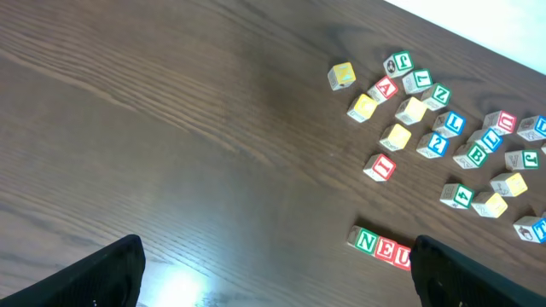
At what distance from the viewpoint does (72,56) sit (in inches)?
16.04

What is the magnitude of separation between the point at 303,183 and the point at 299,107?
0.122 metres

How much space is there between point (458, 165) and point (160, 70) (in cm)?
50.9

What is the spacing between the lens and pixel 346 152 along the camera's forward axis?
0.443m

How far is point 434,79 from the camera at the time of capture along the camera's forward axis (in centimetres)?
48.1

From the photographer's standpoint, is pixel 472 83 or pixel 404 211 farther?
pixel 472 83

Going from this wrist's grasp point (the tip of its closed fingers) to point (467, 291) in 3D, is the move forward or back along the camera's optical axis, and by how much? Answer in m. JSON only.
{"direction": "back", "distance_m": 0.027}

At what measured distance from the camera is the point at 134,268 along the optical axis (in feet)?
0.295

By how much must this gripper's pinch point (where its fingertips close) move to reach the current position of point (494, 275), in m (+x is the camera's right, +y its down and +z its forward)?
(0.054, -0.004, -0.029)

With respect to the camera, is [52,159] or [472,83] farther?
[472,83]

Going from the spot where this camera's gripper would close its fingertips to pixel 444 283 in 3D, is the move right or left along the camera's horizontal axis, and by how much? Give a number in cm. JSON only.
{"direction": "right", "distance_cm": 4.9}

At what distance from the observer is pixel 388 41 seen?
1.569 ft

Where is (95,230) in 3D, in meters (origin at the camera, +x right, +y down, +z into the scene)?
(-0.250, 0.107, 0.383)

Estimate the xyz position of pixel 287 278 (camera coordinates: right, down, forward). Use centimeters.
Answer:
(1.9, 18.4, 40.7)

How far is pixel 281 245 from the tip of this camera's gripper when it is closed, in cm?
33.3

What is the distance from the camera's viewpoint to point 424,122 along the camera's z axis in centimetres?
46.7

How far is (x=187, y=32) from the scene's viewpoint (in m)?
0.435

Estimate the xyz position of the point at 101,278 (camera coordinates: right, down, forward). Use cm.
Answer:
(-4.7, 3.4, 7.4)

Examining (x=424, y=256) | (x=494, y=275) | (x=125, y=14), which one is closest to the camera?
(x=494, y=275)

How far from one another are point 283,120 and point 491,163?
0.370m

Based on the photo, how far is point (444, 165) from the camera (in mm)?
462

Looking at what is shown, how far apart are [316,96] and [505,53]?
37.7 cm

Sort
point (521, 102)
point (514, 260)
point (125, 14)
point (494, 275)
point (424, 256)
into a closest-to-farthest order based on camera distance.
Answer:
1. point (494, 275)
2. point (424, 256)
3. point (125, 14)
4. point (514, 260)
5. point (521, 102)

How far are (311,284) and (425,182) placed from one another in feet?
0.810

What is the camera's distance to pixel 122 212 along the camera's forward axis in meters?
0.390

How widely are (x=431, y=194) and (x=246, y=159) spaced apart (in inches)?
12.08

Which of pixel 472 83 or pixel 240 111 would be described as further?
pixel 472 83
